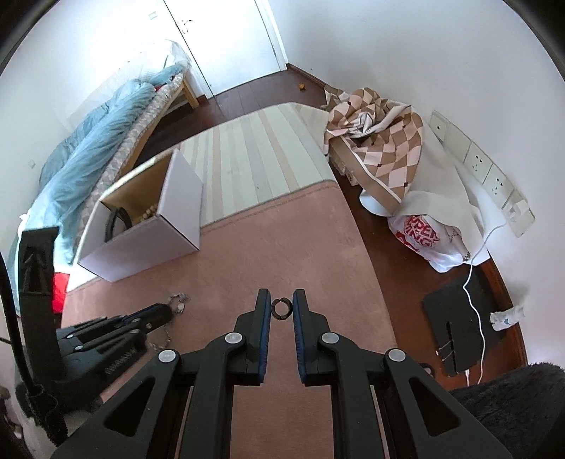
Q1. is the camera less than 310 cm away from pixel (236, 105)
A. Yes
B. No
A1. A. Yes

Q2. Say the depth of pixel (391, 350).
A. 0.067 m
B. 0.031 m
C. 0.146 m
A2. A. 0.067 m

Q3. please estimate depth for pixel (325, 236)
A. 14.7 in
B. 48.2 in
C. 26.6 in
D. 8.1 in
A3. D. 8.1 in

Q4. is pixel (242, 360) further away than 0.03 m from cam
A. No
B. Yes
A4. B. Yes

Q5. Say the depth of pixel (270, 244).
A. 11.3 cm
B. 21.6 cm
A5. B. 21.6 cm

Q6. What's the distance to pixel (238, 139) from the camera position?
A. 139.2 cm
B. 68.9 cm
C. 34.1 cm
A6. C. 34.1 cm

